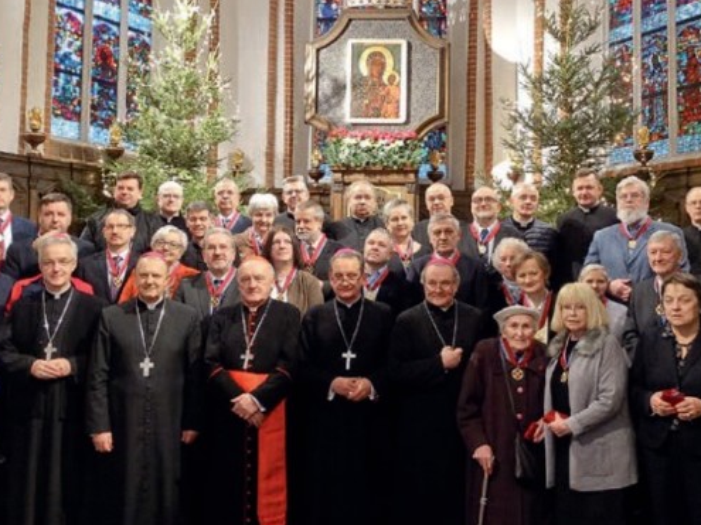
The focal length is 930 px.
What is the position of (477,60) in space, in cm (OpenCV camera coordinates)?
(202, -321, 1476)

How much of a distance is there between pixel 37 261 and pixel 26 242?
166mm

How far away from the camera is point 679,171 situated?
12.0m

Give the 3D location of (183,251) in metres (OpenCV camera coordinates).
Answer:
(-1.00, -0.07, 5.61)

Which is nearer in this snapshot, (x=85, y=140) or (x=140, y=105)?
(x=140, y=105)

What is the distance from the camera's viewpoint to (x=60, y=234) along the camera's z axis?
5079mm

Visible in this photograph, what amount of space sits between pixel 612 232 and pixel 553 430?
192cm

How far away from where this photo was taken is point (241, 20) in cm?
1507

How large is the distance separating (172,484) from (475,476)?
59.7 inches

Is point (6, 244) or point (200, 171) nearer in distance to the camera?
point (6, 244)

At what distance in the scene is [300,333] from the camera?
4.92 m

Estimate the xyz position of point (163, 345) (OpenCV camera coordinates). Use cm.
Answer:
(-96, 43, 478)

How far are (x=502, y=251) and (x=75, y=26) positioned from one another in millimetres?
10179

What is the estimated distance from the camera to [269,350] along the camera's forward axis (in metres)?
4.83

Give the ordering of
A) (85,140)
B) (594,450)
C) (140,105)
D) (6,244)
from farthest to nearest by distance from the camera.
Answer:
1. (85,140)
2. (140,105)
3. (6,244)
4. (594,450)

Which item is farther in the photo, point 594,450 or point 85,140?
point 85,140

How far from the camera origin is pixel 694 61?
1303 cm

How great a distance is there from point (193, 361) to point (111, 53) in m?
10.2

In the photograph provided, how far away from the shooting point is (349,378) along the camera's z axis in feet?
15.5

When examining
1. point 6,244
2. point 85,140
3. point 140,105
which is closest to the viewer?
point 6,244

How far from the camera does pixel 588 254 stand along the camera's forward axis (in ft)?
19.2

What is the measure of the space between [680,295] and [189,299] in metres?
2.61

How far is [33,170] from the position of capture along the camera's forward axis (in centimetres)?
1183
